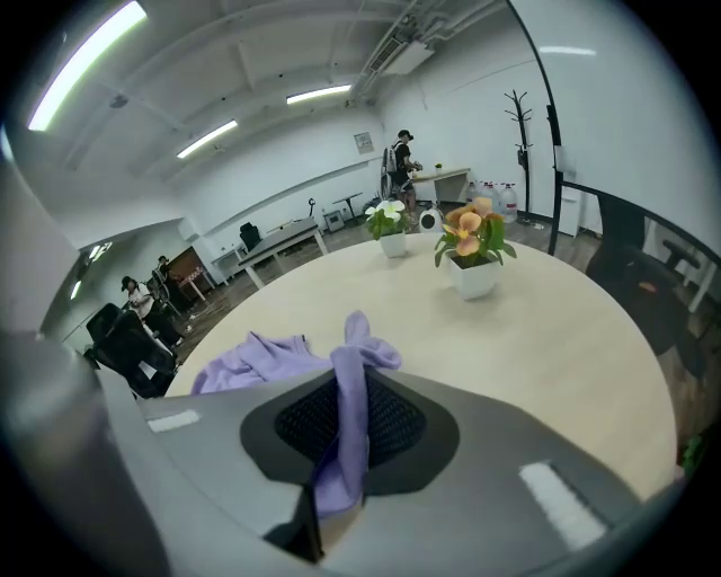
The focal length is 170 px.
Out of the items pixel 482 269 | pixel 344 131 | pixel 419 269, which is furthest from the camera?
pixel 344 131

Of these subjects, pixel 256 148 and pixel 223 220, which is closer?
pixel 256 148

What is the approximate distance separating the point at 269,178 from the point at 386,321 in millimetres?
4730

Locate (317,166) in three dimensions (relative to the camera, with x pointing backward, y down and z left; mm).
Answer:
(-3745, -2942, 1012)

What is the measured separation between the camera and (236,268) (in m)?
4.213

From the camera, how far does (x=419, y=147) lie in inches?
118.99

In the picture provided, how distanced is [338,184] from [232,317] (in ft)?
14.920

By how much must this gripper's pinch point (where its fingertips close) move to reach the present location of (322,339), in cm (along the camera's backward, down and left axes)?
(-18.5, 4.8, 5.5)

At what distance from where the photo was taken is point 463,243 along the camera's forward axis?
20.4 centimetres

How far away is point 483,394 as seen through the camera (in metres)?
0.139

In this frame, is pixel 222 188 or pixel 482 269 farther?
pixel 222 188

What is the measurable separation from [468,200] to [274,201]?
4.337 metres

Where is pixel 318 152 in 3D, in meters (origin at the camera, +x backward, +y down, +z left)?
(-3.598, -3.259, 0.977)

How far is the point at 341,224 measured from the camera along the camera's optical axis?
4.257 m

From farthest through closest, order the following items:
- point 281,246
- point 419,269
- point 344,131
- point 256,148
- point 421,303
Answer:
point 344,131, point 256,148, point 281,246, point 419,269, point 421,303

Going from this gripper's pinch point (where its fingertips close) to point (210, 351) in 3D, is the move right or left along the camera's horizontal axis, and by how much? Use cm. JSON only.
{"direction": "left", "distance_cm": 39.9}

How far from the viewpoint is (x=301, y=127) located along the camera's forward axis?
318.3 cm

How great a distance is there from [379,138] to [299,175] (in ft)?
7.859

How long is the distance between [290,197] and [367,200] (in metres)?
2.103

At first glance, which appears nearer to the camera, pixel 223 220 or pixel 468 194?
pixel 468 194

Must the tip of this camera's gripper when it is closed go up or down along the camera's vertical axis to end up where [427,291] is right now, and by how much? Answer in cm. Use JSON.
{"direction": "up", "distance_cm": 3.8}

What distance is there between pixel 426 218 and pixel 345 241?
68.27 inches

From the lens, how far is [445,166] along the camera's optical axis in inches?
107.26

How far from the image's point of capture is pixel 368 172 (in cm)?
418.8

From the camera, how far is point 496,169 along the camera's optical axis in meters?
1.848

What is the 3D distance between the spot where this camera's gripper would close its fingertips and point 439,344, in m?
0.163

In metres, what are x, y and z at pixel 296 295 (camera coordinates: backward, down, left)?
(-0.462, 0.036, 0.170)
